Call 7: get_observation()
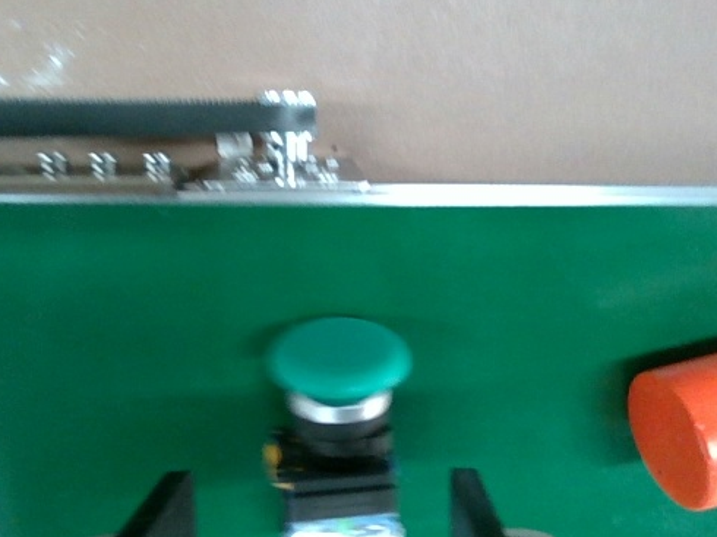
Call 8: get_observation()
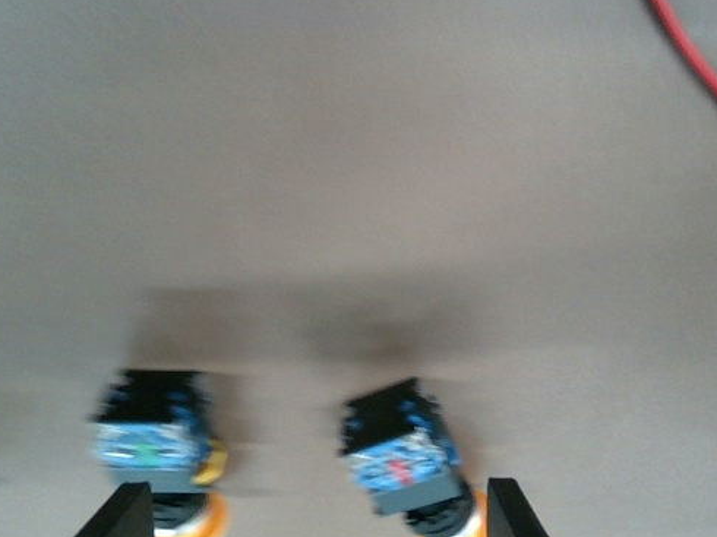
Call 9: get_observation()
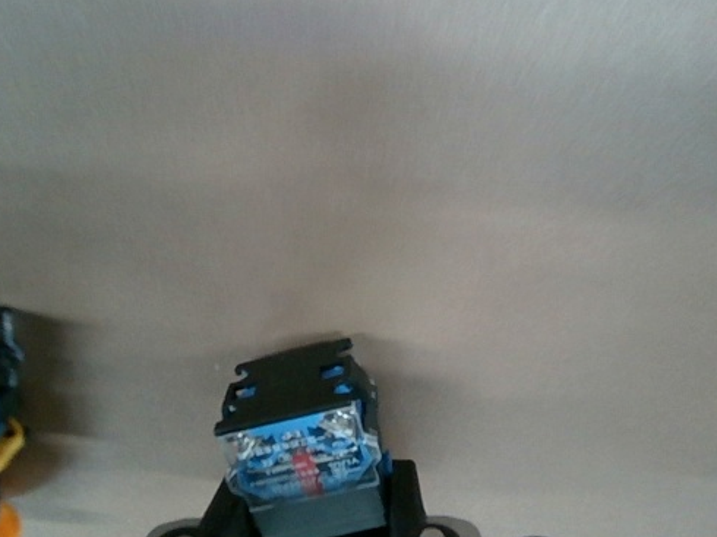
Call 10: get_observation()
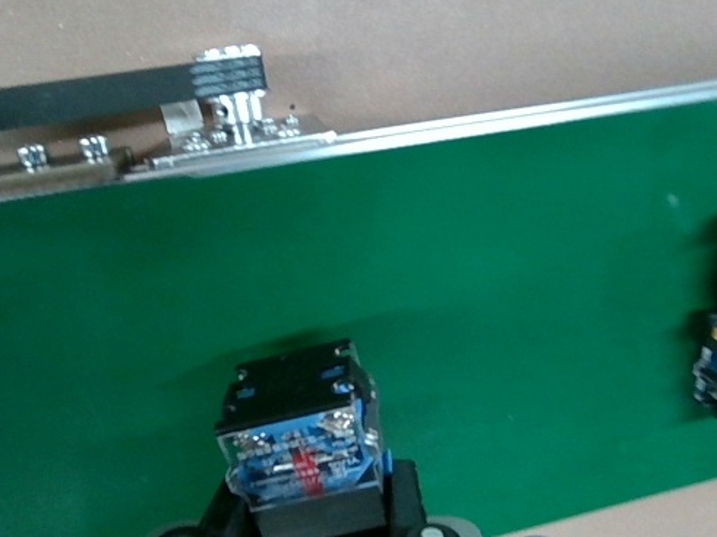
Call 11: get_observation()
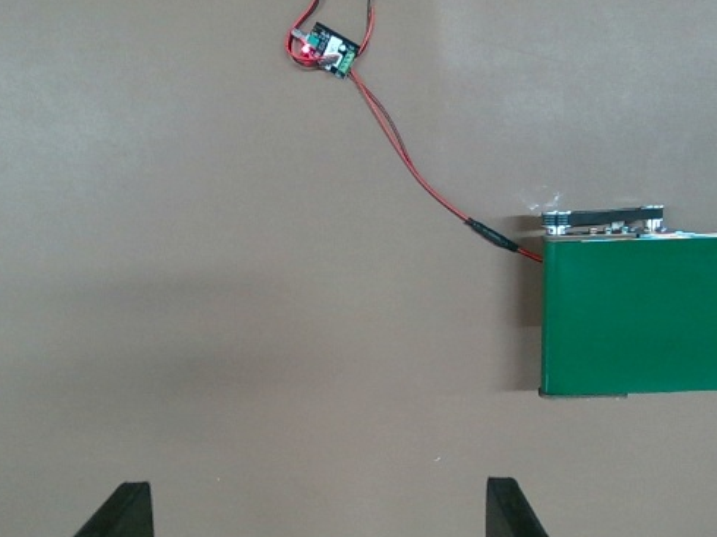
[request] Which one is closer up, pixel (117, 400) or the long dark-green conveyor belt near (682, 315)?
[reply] long dark-green conveyor belt near (682, 315)
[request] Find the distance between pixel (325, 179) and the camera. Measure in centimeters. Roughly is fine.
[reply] 58
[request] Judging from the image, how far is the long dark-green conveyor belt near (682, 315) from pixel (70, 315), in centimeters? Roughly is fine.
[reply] 62
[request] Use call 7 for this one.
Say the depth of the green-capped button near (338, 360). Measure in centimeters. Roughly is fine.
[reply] 17
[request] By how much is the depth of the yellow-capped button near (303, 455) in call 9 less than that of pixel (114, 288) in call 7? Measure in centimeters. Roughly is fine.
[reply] 3
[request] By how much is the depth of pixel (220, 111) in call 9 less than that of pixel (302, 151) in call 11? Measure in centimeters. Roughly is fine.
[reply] 45
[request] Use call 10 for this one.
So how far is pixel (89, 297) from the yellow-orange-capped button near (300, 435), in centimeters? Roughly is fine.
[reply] 7
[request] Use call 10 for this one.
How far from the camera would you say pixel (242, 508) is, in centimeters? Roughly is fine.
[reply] 14
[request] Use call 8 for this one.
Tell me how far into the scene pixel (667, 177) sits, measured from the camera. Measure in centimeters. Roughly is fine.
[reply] 17
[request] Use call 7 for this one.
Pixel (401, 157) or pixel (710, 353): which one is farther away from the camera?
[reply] pixel (401, 157)
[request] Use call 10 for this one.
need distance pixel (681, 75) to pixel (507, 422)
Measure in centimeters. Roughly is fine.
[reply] 17
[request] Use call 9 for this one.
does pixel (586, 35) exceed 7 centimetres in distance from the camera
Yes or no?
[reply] Yes.
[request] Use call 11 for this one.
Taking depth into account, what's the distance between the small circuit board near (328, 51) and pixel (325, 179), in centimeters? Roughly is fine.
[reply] 12
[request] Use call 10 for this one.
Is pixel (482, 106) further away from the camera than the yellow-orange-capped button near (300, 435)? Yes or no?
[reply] Yes.
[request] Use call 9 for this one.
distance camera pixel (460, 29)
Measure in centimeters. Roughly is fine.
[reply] 12
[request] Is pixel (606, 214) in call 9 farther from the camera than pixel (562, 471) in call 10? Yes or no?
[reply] No.
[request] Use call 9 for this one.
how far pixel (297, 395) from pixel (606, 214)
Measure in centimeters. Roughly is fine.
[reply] 9
